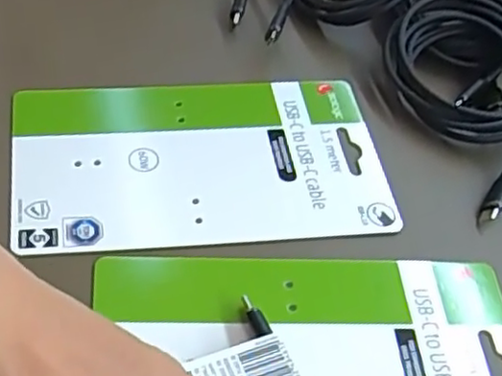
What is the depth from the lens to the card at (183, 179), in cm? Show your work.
Edge pixels: (10, 175), (378, 157)
Physical span across the view ≈ 18.1 cm
Apparent span = √((378 − 10)² + (175 − 157)²) = 368 px
Focal length ≈ 670 px
Distance from the camera = focal length × physical span / apparent span = 670 × 18.1 / 368 = 33.0 cm
